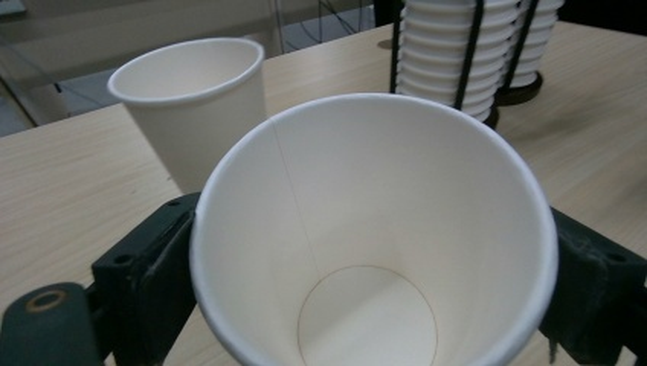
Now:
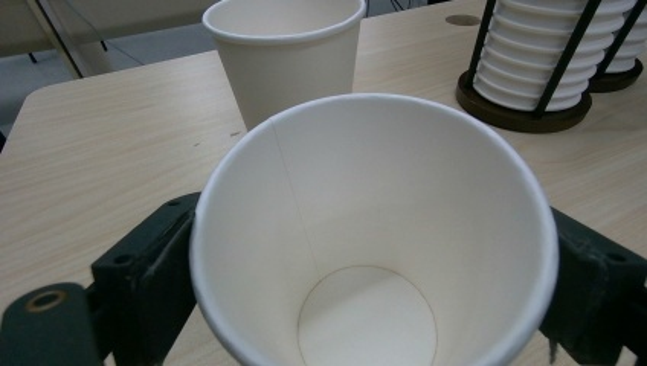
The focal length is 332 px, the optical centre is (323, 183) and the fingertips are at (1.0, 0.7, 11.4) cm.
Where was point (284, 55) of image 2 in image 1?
[198, 111]
